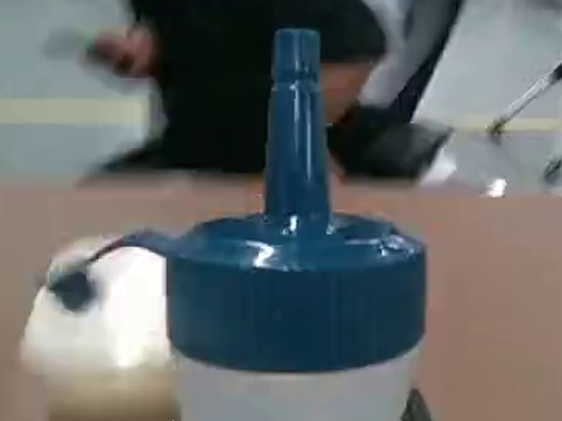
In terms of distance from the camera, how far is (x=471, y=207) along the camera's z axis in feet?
2.279

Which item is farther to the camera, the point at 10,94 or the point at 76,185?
the point at 10,94

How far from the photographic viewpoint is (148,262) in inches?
18.65

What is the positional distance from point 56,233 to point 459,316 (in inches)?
15.62

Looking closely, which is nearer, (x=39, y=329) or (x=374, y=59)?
(x=39, y=329)

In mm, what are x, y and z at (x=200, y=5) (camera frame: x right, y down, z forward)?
(-124, -323, 969)

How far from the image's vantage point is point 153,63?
42.72 inches

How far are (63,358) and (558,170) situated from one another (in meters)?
2.444

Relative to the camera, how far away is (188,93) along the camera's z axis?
1.057 meters

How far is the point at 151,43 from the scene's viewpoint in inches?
42.15

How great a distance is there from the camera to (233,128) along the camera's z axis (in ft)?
3.438

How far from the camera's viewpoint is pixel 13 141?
8.376ft

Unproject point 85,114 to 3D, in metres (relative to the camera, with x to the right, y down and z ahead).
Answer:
(-0.858, -0.421, 2.764)

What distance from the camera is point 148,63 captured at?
3.559 feet

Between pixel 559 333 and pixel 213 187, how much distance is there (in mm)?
404

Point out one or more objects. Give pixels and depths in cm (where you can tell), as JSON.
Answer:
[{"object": "bottle", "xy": [291, 392]}, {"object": "person", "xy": [239, 23], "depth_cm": 95.2}]

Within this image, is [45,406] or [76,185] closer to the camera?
[45,406]

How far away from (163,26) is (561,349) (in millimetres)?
815
